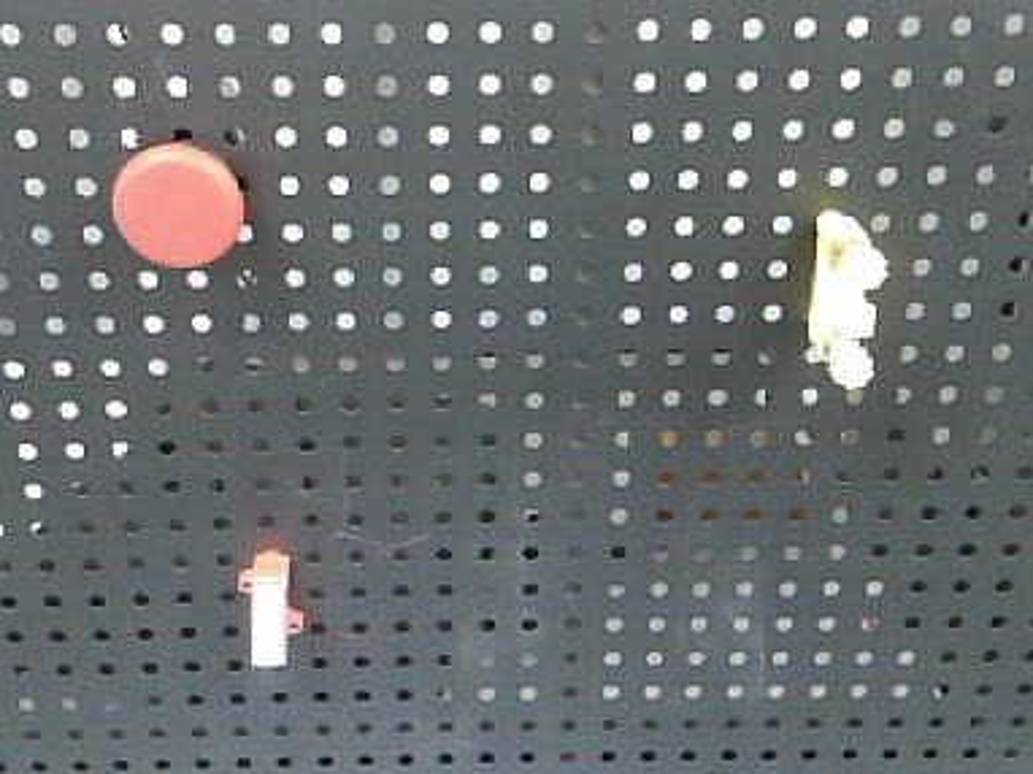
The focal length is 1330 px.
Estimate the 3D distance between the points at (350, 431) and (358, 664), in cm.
9.9
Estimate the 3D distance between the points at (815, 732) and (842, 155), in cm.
23.2
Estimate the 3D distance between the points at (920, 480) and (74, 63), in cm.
31.8
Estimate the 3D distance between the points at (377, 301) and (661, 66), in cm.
11.7
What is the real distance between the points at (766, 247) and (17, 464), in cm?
26.4
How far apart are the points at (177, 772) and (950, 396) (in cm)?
32.6
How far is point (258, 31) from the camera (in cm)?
39.7
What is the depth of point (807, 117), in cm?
41.5
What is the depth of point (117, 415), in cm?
45.1
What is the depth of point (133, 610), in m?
0.487
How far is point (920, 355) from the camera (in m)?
0.453
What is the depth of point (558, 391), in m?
0.456
